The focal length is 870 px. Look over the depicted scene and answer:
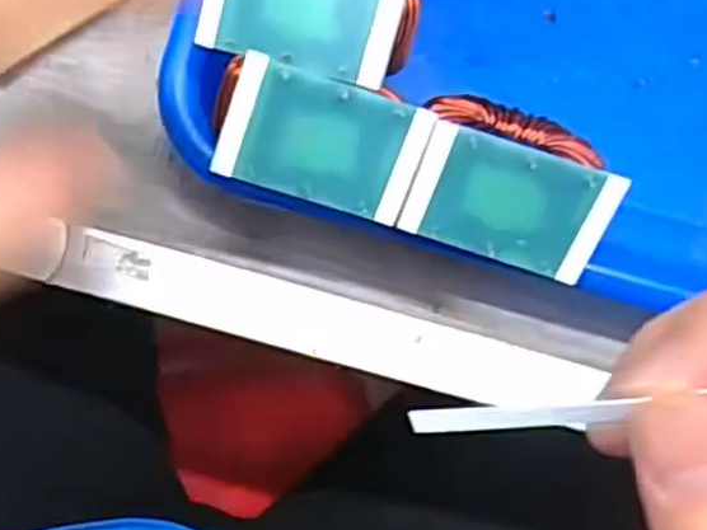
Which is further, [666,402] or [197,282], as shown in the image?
[197,282]

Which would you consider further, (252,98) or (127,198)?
(127,198)

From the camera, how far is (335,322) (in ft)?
0.886

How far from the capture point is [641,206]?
281 mm

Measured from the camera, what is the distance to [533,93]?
28.7 cm

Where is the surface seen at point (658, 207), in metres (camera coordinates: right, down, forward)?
(0.090, -0.017, 0.282)

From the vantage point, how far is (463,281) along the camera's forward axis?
0.274 m

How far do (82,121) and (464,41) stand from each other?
0.399 feet

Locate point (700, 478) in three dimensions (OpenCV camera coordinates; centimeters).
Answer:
(5.1, 3.2, 13.7)

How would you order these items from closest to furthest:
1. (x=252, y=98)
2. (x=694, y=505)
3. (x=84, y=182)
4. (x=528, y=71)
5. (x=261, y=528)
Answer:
(x=694, y=505) → (x=252, y=98) → (x=84, y=182) → (x=528, y=71) → (x=261, y=528)

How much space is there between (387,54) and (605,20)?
0.107 metres

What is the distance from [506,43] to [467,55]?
0.51 inches

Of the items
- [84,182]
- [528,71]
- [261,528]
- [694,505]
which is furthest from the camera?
[261,528]

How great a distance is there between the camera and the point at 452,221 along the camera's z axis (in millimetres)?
231

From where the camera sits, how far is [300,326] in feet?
0.875

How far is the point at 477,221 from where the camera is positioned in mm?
231

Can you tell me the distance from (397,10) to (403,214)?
0.050m

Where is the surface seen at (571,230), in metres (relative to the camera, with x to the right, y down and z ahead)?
(0.054, -0.008, 0.231)

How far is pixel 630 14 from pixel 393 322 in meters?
0.124

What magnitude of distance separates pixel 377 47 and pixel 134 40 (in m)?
0.090

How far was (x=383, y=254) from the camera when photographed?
0.276 m

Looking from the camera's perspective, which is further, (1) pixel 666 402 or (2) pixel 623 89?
(2) pixel 623 89

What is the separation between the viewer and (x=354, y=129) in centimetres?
21.9
